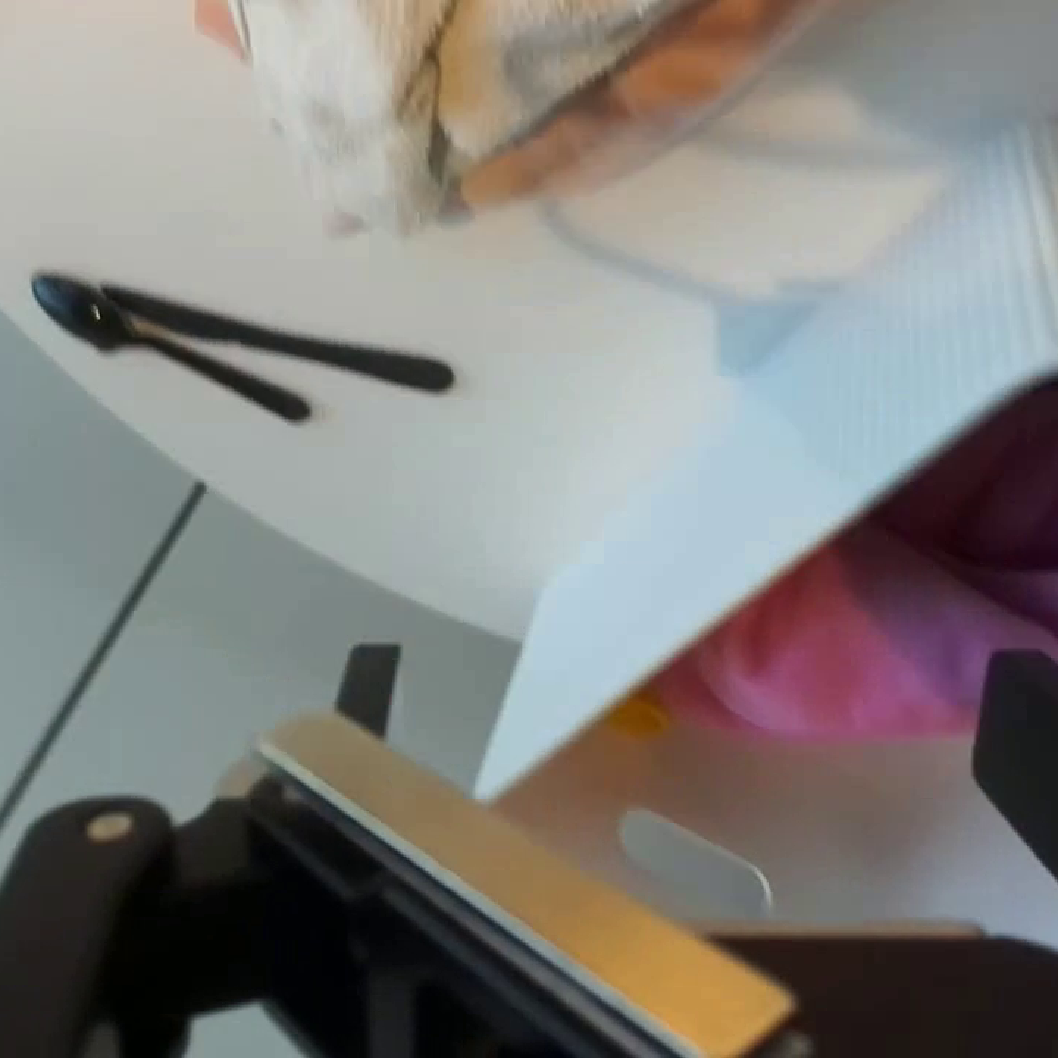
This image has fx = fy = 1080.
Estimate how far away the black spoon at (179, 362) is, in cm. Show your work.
Actual size ≈ 15.0 cm
Edge pixels: (33, 285), (293, 422)
Size in pixels = √((293 − 33)² + (422 − 285)²) = 294 px
Depth = focal length × actual size / size in pixels = 1080 × 15.0 / 294 = 55.1 cm
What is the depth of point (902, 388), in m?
0.34
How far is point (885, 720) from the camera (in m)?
0.48
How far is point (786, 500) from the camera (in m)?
0.38
